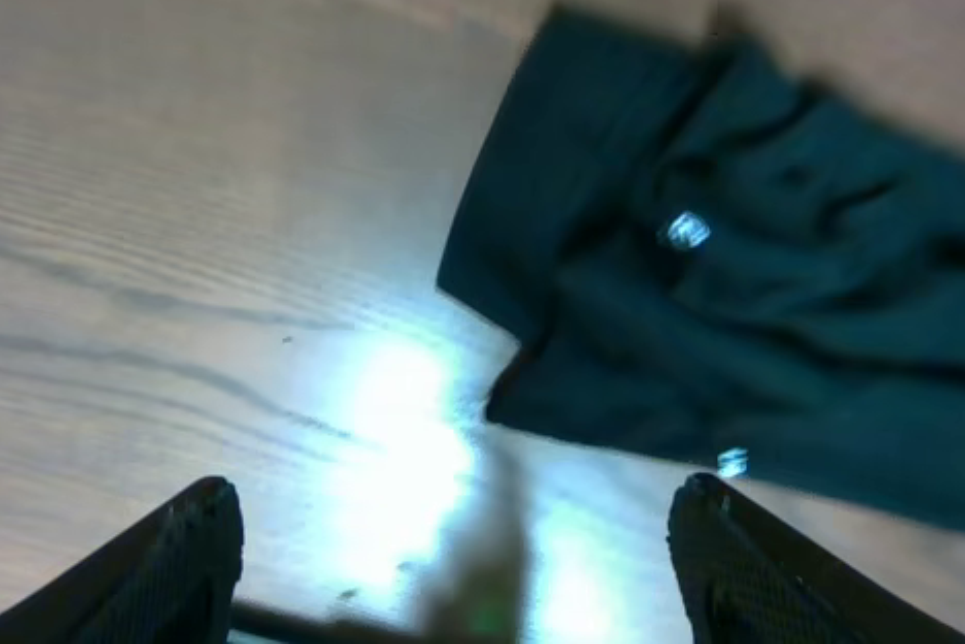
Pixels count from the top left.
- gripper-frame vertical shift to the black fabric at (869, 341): 4.9 inches down
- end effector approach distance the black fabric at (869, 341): 9.7 inches
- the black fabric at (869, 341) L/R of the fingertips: right
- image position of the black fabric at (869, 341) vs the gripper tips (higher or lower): higher
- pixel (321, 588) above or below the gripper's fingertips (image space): below
